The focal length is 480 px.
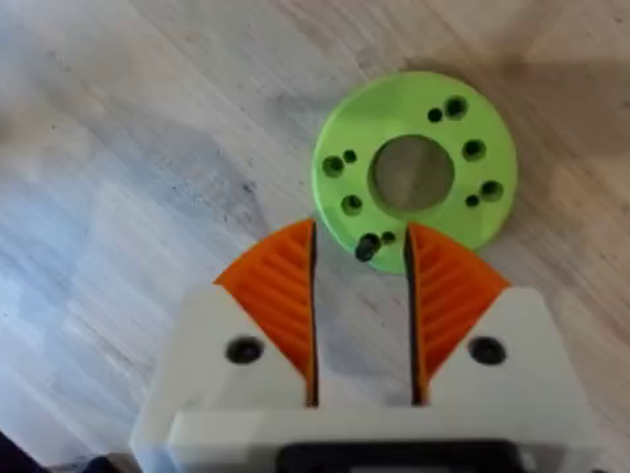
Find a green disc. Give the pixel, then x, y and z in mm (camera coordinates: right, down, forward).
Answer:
(416, 171), at (49, -31, 226)

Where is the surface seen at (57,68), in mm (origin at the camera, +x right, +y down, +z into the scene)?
(-131, -86, 255)

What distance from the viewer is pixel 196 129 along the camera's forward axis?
0.246 m

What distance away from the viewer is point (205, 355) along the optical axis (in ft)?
0.451

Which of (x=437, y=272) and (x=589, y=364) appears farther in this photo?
(x=589, y=364)

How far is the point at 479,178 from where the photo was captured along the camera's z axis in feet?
0.661

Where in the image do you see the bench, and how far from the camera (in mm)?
(84,145), 262 mm

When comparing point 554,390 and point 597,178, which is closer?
point 554,390

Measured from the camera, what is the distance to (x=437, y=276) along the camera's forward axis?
170 millimetres

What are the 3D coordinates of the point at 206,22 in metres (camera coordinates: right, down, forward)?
(-0.051, -0.102, 0.232)

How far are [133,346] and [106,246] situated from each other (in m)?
0.060

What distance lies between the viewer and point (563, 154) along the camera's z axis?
0.209 metres

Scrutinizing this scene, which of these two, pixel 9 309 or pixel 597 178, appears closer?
pixel 597 178

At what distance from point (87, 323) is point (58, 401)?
0.061 metres

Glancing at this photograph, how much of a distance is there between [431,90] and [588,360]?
0.507 feet

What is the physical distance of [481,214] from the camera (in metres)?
0.206

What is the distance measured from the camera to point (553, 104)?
0.675 ft

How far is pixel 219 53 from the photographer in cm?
23.4
